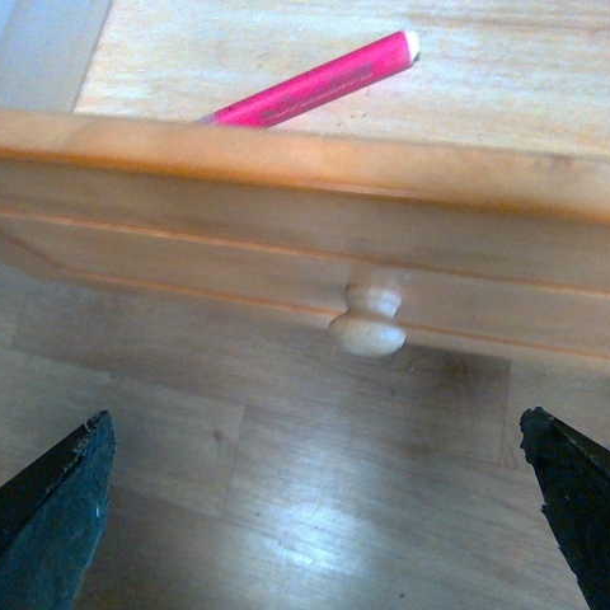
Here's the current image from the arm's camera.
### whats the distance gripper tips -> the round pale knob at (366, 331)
6.7 centimetres.

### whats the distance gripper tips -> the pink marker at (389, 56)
19.5 centimetres.

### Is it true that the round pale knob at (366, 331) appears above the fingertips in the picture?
Yes.

